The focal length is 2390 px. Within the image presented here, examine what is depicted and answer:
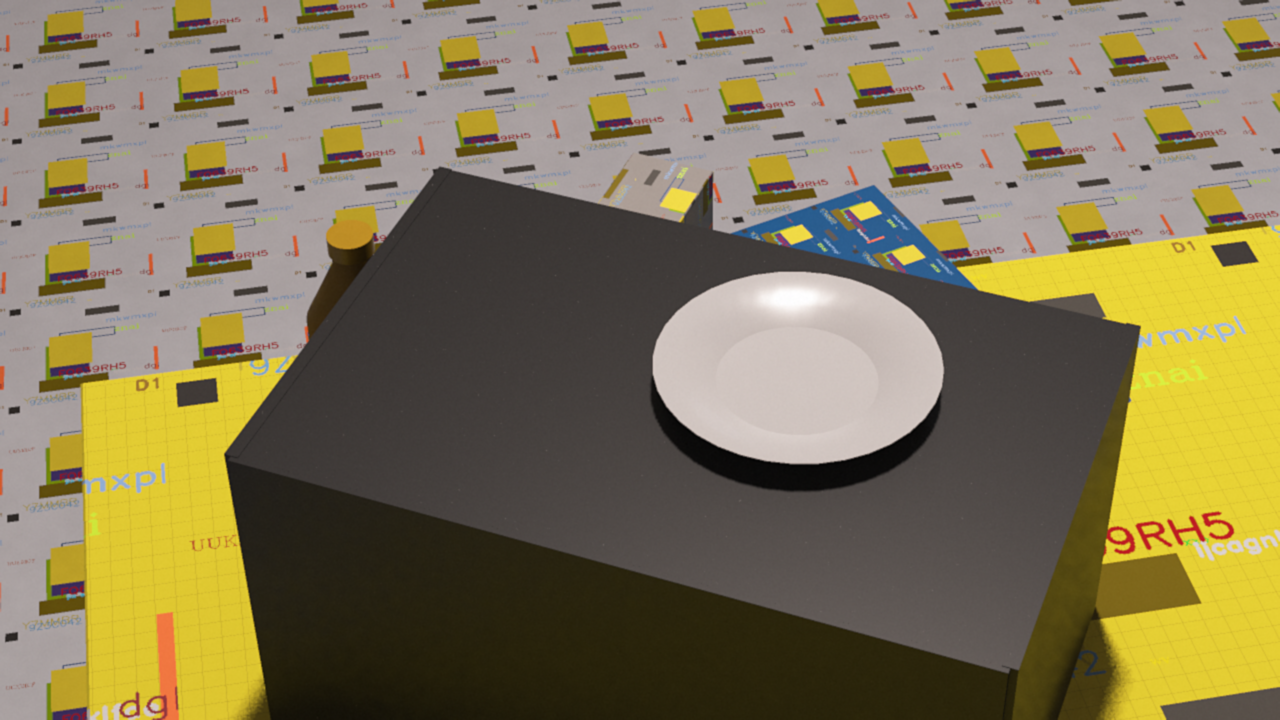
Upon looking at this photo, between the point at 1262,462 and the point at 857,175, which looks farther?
the point at 857,175

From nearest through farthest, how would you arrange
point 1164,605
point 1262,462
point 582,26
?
point 1164,605 < point 1262,462 < point 582,26

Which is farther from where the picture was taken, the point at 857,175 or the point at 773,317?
the point at 857,175

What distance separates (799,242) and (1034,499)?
45.0 centimetres

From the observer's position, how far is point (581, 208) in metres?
1.509

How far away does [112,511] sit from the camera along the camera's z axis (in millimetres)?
1654

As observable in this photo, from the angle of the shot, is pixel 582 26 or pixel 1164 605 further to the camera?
pixel 582 26

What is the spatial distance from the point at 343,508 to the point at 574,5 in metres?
2.181

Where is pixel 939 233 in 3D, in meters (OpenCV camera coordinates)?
(0.378, -0.160, 3.021)

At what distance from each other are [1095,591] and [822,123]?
1719mm

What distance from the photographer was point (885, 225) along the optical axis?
173.0 cm

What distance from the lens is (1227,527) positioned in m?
1.628

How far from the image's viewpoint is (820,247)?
171.2cm

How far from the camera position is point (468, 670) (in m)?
1.380

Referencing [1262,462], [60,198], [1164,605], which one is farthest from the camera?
[60,198]

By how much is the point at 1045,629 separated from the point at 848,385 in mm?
182

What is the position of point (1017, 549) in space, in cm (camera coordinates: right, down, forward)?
(20.2, 10.1, 128.0)

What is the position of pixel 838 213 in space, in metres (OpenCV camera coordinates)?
(0.144, -0.107, 1.741)

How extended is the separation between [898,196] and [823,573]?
6.086ft

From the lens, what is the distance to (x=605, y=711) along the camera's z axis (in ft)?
4.452

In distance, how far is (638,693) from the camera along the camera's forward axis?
52.59 inches

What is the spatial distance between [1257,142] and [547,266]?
191.6 centimetres

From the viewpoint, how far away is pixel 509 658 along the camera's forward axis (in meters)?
1.359
